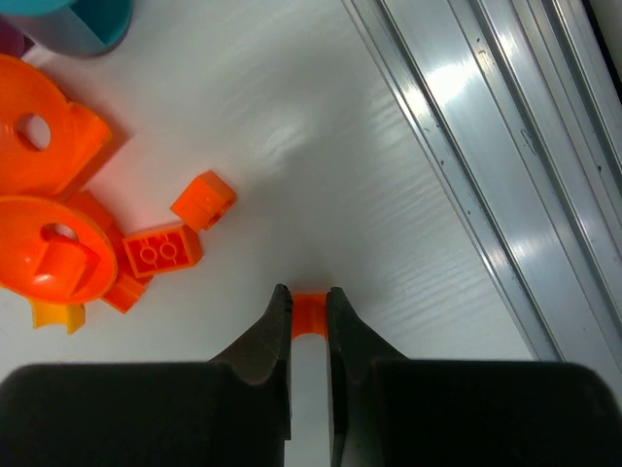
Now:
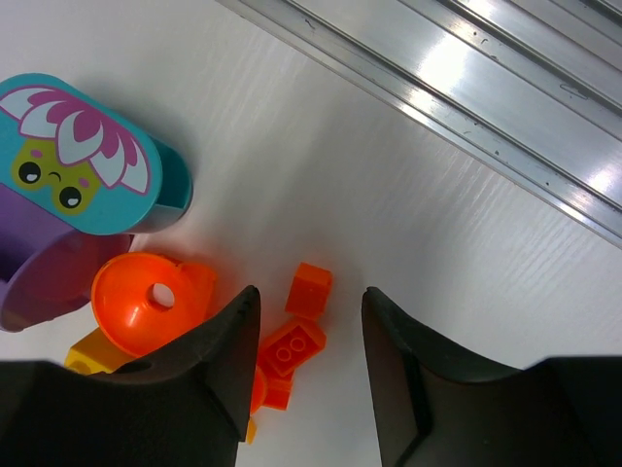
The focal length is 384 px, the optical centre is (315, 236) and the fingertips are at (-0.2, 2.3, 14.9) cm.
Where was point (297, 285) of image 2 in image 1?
[195, 188]
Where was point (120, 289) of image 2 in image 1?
out of view
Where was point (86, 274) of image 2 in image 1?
out of view
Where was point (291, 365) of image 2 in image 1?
[151, 269]
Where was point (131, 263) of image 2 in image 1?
[15, 72]
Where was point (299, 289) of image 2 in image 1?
[196, 193]
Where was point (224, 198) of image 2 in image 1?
[159, 61]
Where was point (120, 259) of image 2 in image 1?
[5, 60]
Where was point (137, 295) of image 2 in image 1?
[5, 115]
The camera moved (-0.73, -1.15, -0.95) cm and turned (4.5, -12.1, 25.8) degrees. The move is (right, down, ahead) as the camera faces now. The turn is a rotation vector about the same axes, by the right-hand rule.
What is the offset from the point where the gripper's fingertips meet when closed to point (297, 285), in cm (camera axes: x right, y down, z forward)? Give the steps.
Match in image 1: (195, 188)
Lens distortion: small
Corrected for the turn = (195, 188) rotated by (-4.5, 12.1, -25.8) degrees = (275, 256)
Parallax in y = 256 - 285 = -29 px
Pixels from centre = 256 - 236 = 20 px
Depth = (focal length * move down - pixels from centre * move ahead) / parallax = (384 * (-1.15) - 20 * (-0.95)) / (-29) = (-441.6 - (-19)) / (-29) = -422.6 / (-29) = 14.6 cm
Right of the camera = (x - centre x) * depth / focal length = (297 - 315) * 14.6 / 384 = -0.7 cm
Down from the camera = (y - centre y) * depth / focal length = (285 - 236) * 14.6 / 384 = 1.9 cm
From the fingertips = (right, down, depth) - fingertips = (-0.7, 1.9, 14.6) - (-0.2, 2.3, 14.9) = (-0.5, -0.4, -0.3) cm
Between the fingers? yes
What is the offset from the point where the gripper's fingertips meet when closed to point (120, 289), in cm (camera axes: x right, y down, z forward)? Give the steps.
Match in image 1: out of view, so can't triangulate
Estimated depth ~ 15.5 cm
Right of the camera = (x - centre x) * depth / focal length = (120 - 315) * 15.5 / 384 = -7.9 cm
Down from the camera = (y - centre y) * depth / focal length = (289 - 236) * 15.5 / 384 = 2.1 cm
From the fingertips = (right, down, depth) - fingertips = (-7.9, 2.1, 15.5) - (-0.2, 2.3, 14.9) = (-7.7, -0.2, 0.6) cm
Between the fingers? no
